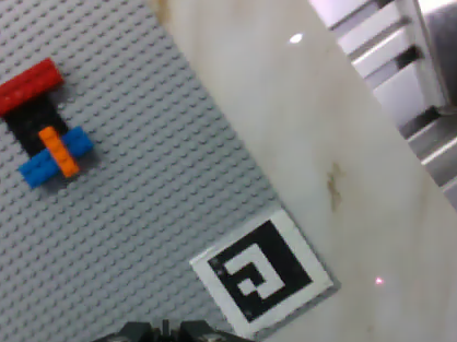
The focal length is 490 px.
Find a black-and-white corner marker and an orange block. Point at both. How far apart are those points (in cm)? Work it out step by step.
Black-and-white corner marker: at (260, 271), depth ≈ 32.7 cm
Orange block: at (54, 143), depth ≈ 31.5 cm
Offset across the image ≈ 15.8 cm
Depth offset = 32.7 − 31.5 = 1.2 cm
Straight-line distance = √(offset across the image² + depth offset²) = √(15.8² + 1.2²) = 15.8 cm
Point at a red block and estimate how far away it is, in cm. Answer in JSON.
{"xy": [38, 80], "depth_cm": 31.6}
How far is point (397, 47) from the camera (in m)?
0.318
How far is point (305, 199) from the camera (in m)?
0.327
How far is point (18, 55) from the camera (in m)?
0.326
